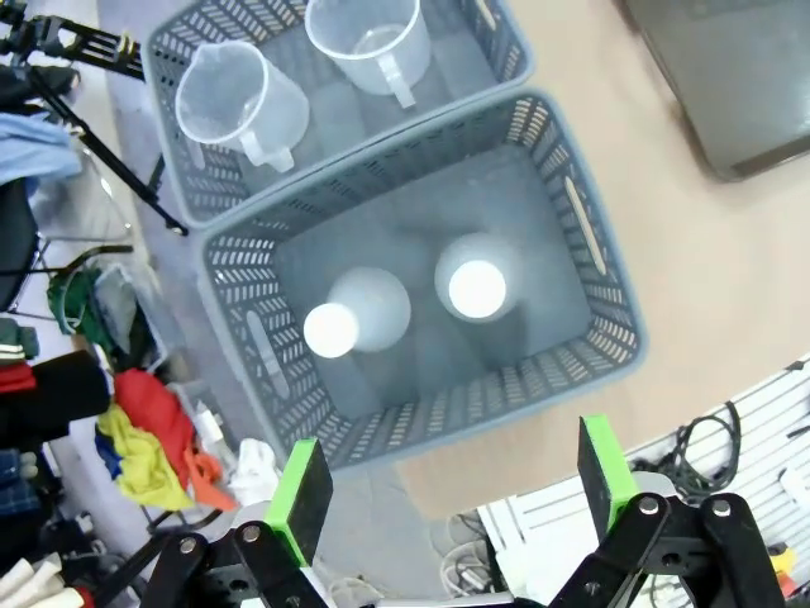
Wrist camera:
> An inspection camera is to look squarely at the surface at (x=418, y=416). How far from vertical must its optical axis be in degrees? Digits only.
88
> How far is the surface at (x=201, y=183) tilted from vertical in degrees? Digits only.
2
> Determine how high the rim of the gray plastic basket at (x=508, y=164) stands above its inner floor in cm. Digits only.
12.2
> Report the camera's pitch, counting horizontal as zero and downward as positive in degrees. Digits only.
79
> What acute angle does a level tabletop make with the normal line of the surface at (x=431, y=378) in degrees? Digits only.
88
